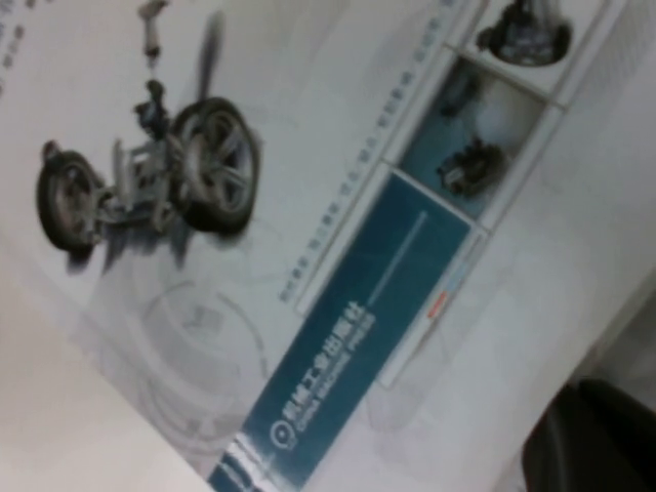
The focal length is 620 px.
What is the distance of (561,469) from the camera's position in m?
0.088

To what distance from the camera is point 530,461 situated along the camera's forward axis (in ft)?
0.368

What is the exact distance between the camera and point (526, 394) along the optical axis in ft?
0.363

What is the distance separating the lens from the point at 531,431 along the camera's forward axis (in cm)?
11.0

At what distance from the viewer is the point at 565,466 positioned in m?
0.088

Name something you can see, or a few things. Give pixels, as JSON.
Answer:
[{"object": "cover", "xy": [309, 236]}]

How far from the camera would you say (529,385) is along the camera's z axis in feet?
0.362

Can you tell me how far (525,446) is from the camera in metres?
0.116

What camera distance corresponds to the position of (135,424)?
0.835 ft
